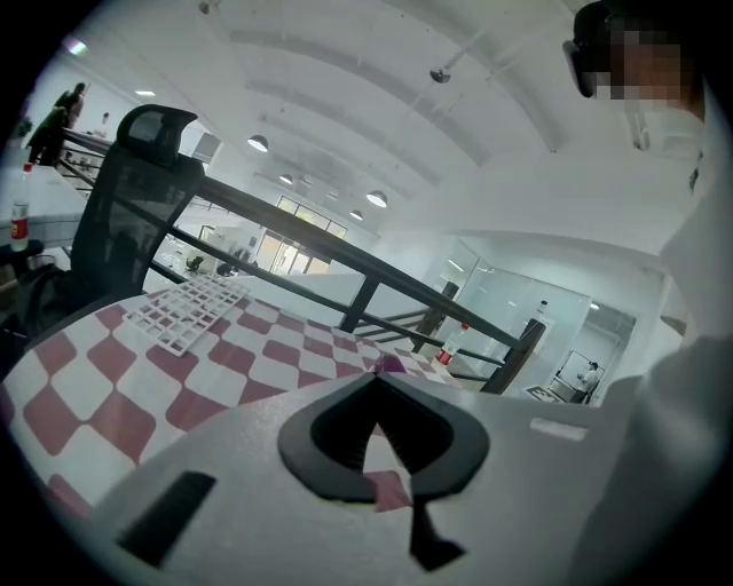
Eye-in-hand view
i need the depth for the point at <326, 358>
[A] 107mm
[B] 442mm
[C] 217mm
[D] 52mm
B
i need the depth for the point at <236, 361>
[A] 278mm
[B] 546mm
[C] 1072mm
A
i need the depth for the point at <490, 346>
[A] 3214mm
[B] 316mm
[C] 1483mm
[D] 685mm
A
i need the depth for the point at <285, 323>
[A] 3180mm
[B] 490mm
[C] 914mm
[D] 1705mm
B
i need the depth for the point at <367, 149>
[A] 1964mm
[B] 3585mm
B
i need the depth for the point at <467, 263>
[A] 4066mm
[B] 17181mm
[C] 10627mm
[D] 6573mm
A
